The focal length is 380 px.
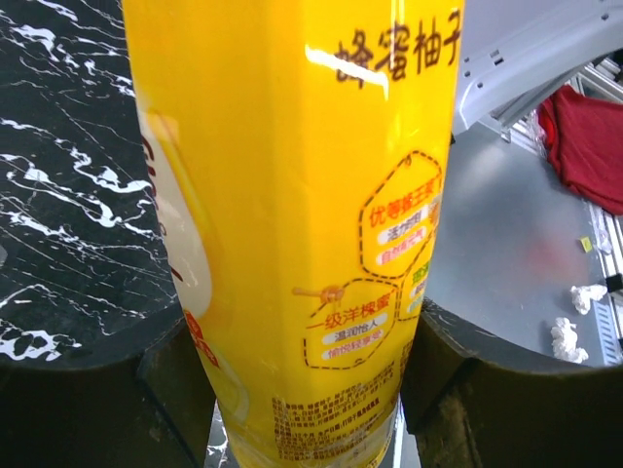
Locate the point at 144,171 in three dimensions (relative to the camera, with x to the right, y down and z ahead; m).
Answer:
(-0.180, -0.071, 0.405)

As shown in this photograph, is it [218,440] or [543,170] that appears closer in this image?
[218,440]

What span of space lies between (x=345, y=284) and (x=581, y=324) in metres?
0.66

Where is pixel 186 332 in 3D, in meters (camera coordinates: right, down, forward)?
(-0.031, 0.024, 0.094)

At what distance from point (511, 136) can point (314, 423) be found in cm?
79.5

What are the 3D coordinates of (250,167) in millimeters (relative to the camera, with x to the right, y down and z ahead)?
(-10, -11, 58)

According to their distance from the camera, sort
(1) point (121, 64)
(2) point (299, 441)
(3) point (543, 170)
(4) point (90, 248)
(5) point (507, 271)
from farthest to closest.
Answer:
(3) point (543, 170) → (5) point (507, 271) → (1) point (121, 64) → (4) point (90, 248) → (2) point (299, 441)

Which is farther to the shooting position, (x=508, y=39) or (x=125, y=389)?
(x=508, y=39)

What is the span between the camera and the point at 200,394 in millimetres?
102

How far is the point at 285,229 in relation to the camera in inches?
2.45

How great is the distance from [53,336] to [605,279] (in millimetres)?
799

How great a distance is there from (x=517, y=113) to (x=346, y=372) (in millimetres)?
800

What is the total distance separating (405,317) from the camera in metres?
0.09

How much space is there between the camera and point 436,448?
0.09 m

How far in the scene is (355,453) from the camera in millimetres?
103

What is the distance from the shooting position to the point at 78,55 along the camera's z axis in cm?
43.5

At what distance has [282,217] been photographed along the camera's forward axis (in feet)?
0.20

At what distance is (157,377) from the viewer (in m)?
0.08

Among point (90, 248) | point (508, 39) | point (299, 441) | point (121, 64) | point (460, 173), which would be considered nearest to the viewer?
point (299, 441)

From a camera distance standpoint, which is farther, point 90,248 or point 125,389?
point 90,248

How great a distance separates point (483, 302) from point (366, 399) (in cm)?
47.9

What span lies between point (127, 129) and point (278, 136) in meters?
0.43

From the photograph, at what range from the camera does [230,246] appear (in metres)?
0.07
